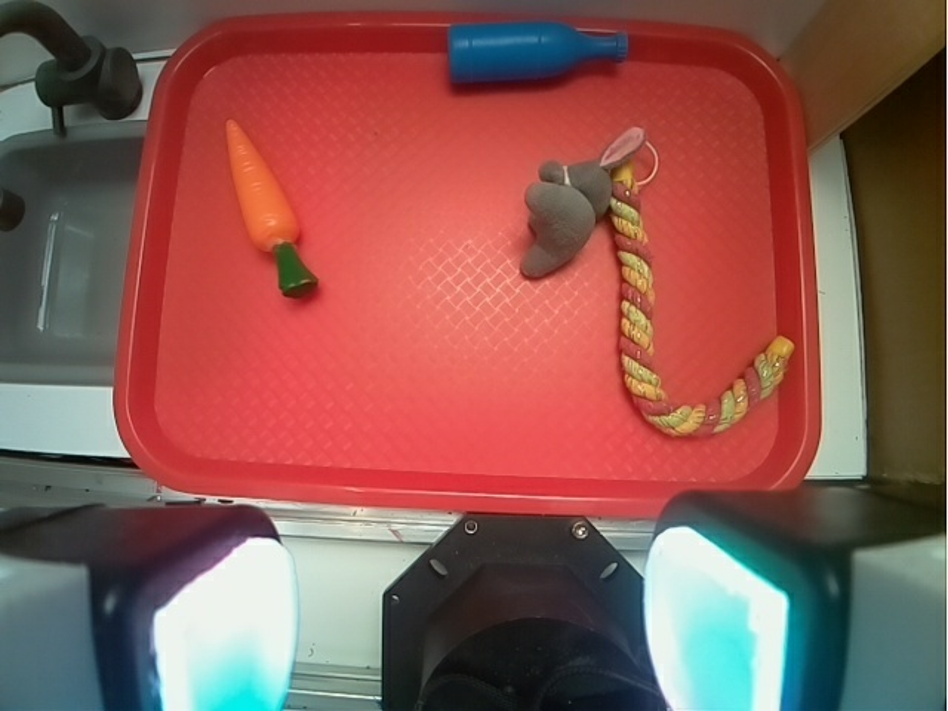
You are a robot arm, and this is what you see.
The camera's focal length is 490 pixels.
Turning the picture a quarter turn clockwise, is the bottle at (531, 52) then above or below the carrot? Below.
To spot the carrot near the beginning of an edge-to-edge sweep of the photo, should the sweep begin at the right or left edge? Left.
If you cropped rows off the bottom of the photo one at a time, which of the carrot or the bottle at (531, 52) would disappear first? The carrot.
